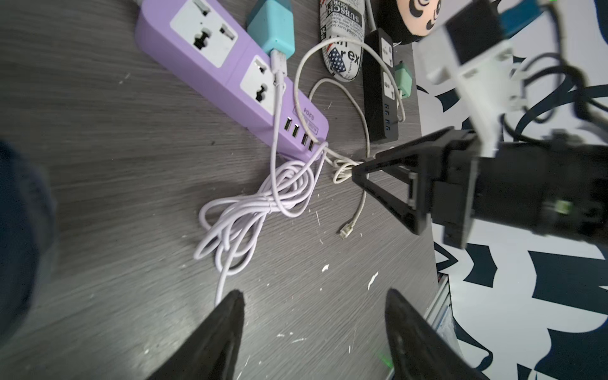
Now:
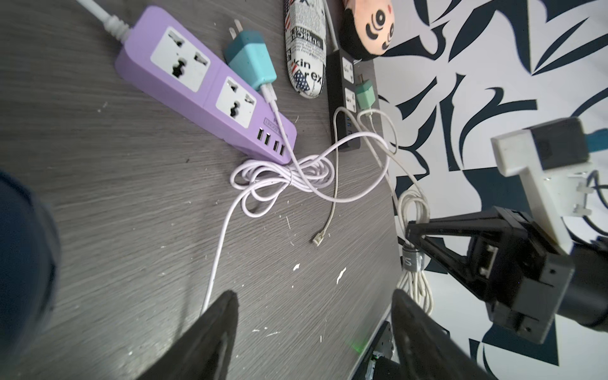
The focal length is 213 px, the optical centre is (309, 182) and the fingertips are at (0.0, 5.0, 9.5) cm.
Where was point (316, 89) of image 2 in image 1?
[353, 70]
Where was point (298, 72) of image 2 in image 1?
[333, 50]
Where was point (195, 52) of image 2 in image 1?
[222, 24]
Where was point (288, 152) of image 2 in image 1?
[318, 148]
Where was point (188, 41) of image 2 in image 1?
[214, 11]
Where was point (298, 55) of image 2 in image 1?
[334, 31]
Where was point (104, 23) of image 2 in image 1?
out of view
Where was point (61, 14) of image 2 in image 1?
out of view
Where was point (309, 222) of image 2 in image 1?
[340, 219]
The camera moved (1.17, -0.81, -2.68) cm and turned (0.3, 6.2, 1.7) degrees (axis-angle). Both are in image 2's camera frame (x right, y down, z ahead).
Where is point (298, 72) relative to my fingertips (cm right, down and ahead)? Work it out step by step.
In image 1: (333, 50)
Lens distortion: small
Without the rotation = (333, 50) rotated by (-0.3, -6.2, -1.7) degrees = (306, 52)
Shift in y = 52 − 72 = -20 px
Pixels from centre = 52 − 182 = -130 px
Depth = (focal length × move down − pixels from centre × move ahead) ÷ shift = (213 × (-0.81) − (-130) × (-2.68)) ÷ (-20) = (-172.53 − 348.4) ÷ (-20) = -520.93 ÷ (-20) = 26.0 cm
Right of the camera ≈ -1.4 cm
Down from the camera ≈ -12.7 cm
Offset = (right, down, depth) − fingertips = (-1.4, -12.7, 26.0) − (0.0, 5.0, 9.5) = (-1.4, -17.7, 16.5) cm
Between the fingers? no
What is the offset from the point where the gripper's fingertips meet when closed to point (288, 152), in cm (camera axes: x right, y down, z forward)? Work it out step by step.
In image 1: (318, 148)
Lens distortion: small
Without the rotation = (318, 148) rotated by (-0.3, -6.2, -1.7) degrees = (294, 149)
Shift in x = 294 − 288 = 6 px, too small to triangulate
Depth by eye ≈ 24.0 cm
Right of the camera = (x − centre x) × depth ÷ focal length = (288 − 309) × 24.0 ÷ 213 = -2.4 cm
Down from the camera = (y − centre y) × depth ÷ focal length = (152 − 182) × 24.0 ÷ 213 = -3.4 cm
Offset = (right, down, depth) − fingertips = (-2.4, -3.4, 24.0) − (0.0, 5.0, 9.5) = (-2.4, -8.4, 14.5) cm
Between the fingers? no
